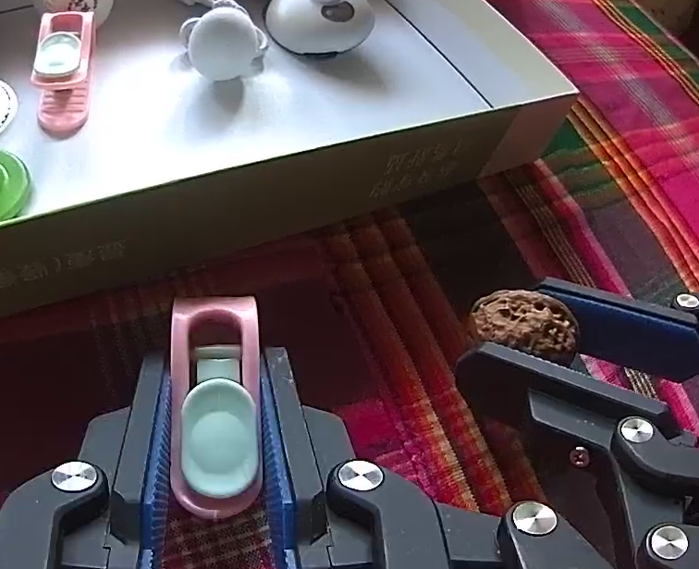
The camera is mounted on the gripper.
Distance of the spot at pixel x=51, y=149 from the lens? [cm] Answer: 15.2 centimetres
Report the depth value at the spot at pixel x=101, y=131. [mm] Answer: 161 millimetres
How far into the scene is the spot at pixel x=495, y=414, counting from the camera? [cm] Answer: 13.4 centimetres
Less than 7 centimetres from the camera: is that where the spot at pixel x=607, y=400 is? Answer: nope
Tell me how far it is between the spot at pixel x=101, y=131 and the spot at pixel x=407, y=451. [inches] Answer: 5.1 inches
